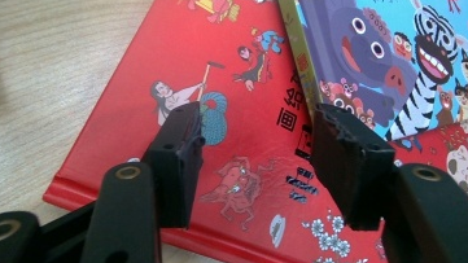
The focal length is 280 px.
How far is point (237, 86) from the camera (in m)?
0.121
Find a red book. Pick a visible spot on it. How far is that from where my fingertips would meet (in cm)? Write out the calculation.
Where the fingertips would meet: pixel (254, 126), depth: about 11.2 cm
Red book: pixel (213, 95), depth: about 11.6 cm
Forward = object depth - fingertip depth = 11.6 - 11.2 = 0.4 cm
Right of the fingertips: about -1.7 cm
Down from the fingertips: about -1.3 cm
Distance = sqrt(forward^2 + right^2 + down^2) = sqrt(0.4^2 + (-1.7)^2 + (-1.3)^2) = 2.2 cm
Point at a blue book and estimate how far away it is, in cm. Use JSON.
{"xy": [407, 51], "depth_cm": 15.2}
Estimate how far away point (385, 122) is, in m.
0.132
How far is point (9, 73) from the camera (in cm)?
10.0
